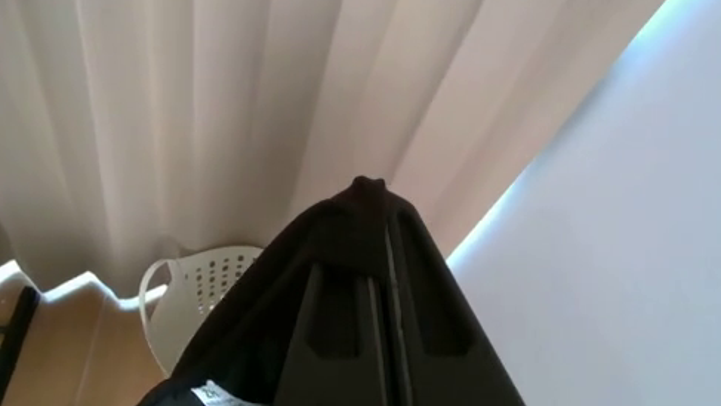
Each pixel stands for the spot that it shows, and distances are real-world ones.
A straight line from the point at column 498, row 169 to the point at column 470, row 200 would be 9.9 cm long.
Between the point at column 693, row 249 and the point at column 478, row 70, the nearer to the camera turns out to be the point at column 693, row 249.
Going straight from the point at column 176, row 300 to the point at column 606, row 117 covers 91.8 cm.
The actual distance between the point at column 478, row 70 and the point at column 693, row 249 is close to 37.0 cm.
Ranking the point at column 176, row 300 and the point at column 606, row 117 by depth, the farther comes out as the point at column 176, row 300.
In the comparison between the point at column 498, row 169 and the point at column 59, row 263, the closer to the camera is the point at column 498, row 169.
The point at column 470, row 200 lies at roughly 97.7 cm from the camera.
